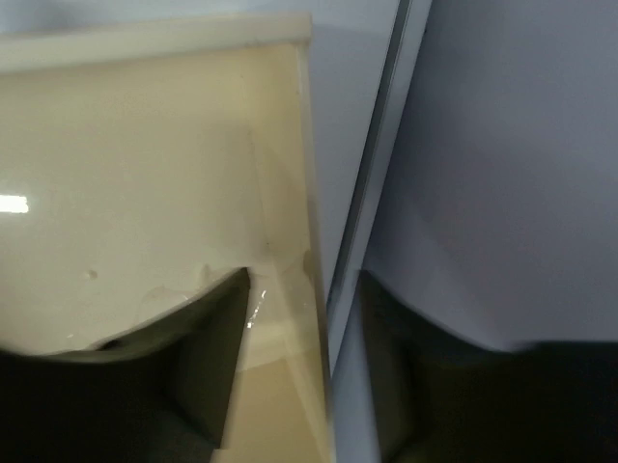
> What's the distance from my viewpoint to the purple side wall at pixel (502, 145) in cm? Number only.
13.7
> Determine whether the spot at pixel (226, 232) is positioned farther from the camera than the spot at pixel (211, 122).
yes
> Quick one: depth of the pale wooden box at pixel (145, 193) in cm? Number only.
13.8
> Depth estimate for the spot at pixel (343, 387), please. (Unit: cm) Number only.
25.7
